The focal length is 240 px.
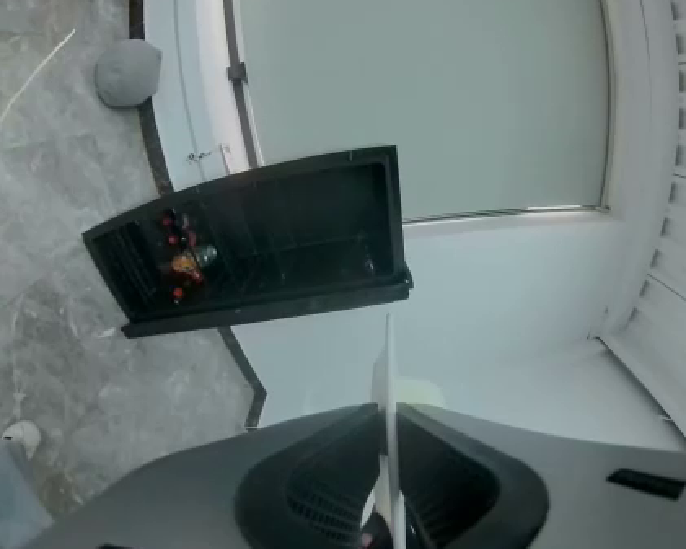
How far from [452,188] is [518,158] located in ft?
1.323

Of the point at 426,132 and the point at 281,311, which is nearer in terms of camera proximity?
the point at 281,311

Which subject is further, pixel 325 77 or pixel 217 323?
pixel 325 77

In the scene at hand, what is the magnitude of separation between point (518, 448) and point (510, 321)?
1504 millimetres

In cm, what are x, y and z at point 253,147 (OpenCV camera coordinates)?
(-45.6, -62.3, 115.0)

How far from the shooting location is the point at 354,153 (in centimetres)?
51.0

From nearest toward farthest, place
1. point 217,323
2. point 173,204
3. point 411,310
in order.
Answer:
point 173,204, point 217,323, point 411,310

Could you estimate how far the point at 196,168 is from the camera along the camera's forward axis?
3.148 ft

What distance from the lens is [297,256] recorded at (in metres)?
0.873

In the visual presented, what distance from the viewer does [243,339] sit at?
54.67 inches

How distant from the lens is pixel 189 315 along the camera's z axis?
2.325ft

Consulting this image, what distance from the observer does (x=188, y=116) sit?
0.862 metres

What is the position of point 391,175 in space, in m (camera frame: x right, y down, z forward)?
(0.105, -0.227, 0.529)

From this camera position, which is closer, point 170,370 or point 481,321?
point 170,370

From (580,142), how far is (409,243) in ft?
3.909

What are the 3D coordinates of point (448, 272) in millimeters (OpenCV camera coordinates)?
(500, -11, 1094)

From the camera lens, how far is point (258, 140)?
1.116m

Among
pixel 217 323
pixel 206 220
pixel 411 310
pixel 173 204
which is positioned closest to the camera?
pixel 173 204

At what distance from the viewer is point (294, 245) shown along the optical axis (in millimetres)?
931

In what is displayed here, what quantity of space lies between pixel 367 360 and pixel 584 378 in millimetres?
1500

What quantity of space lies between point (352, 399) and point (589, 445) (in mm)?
1718

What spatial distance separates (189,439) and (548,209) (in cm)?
222.4

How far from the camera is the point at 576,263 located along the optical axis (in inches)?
39.66
